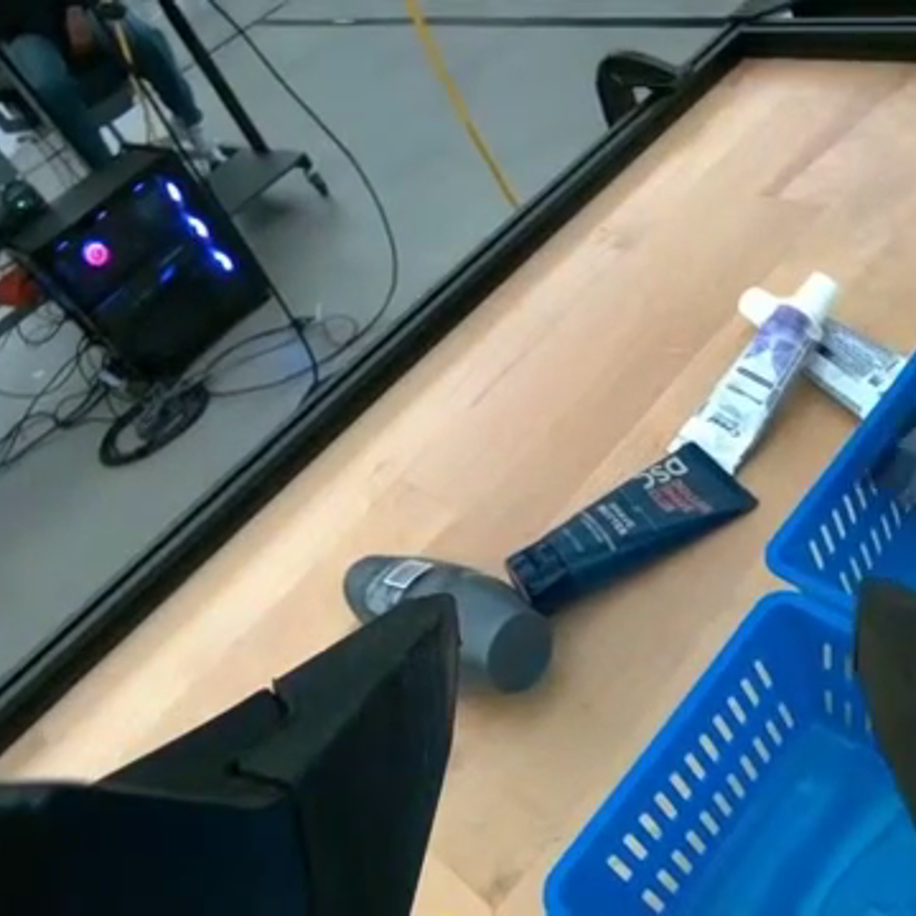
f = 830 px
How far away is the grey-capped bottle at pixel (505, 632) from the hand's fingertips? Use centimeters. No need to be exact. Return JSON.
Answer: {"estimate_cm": 19}
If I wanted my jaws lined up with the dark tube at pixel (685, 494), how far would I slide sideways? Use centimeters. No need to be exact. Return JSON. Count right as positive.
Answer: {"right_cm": 3}
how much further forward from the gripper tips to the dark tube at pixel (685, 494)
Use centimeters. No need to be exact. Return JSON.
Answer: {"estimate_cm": 23}
